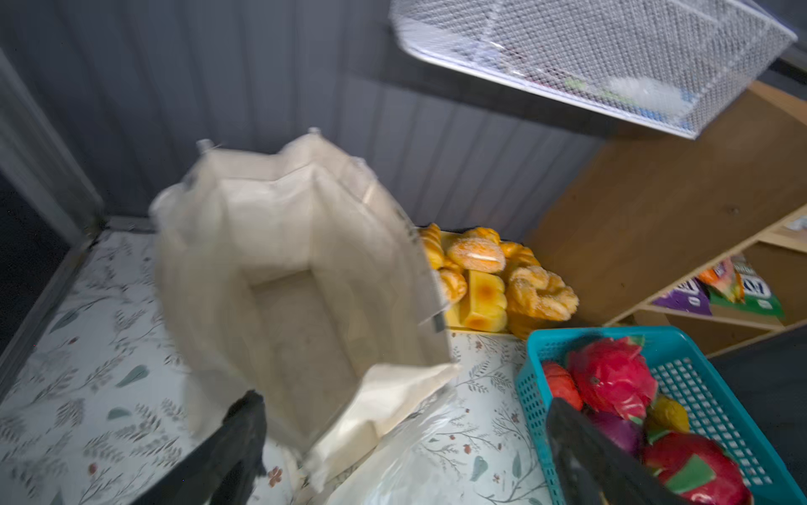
**Question:** Would a move to the left bring the gripper in line with the white plastic bag near (301, 306)? (Y/N)
**Answer:** Y

**Question:** Along the line the hand is pointing, how far ahead of the fingertips does the white plastic bag near (301, 306) lie?
**Answer:** 30.8 centimeters

